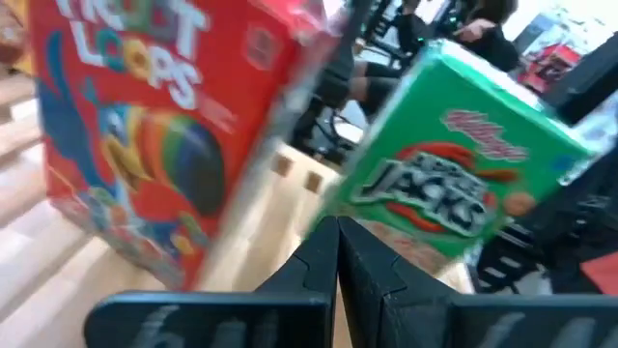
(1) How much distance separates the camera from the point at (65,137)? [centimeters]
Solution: 10.9 centimeters.
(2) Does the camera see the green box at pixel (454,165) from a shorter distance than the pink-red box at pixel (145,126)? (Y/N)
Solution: N.
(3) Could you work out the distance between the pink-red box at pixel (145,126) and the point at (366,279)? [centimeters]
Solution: 7.7 centimeters.
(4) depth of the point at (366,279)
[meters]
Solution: 0.069 meters.
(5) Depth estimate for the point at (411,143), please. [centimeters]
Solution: 13.2 centimeters.
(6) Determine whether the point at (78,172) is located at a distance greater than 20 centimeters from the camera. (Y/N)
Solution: N.
